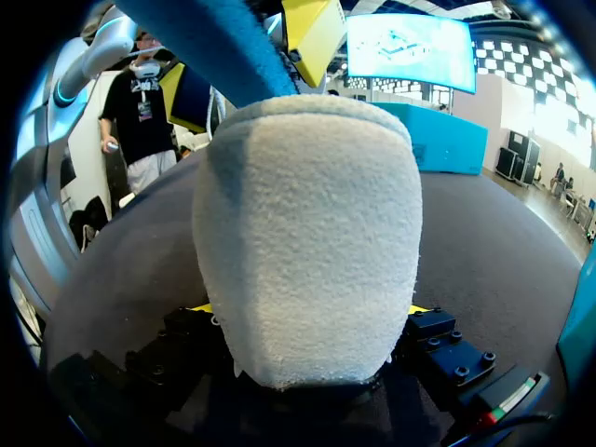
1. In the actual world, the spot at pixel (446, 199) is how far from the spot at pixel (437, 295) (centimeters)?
20.4 cm.
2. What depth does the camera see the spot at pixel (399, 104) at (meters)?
0.305 m.
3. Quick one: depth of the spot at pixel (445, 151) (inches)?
13.4 in.
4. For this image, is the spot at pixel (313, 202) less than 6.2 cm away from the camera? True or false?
True.
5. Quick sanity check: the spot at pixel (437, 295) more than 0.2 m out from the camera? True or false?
False.
